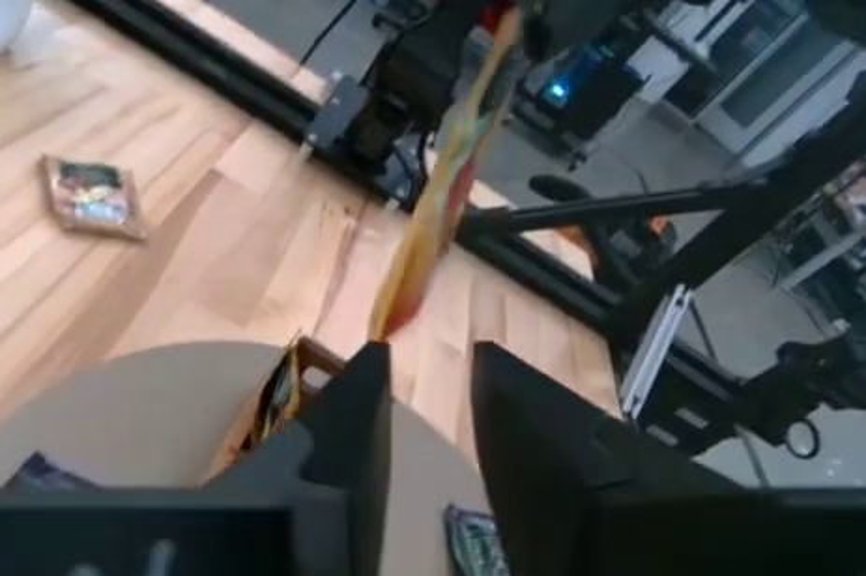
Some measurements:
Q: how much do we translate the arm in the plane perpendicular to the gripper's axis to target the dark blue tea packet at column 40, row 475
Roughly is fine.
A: left 174 mm, down 138 mm
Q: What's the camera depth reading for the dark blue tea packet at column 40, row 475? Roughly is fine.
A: 289 mm
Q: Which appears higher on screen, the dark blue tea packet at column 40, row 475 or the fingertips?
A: the fingertips
